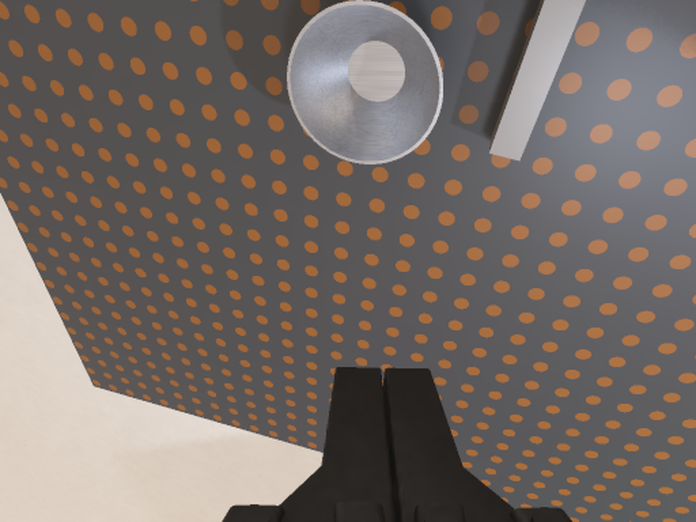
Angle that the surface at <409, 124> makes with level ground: 55°
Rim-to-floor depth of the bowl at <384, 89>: 3 cm
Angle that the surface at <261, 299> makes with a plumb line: 90°
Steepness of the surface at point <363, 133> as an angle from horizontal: 54°
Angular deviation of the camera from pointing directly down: 41°
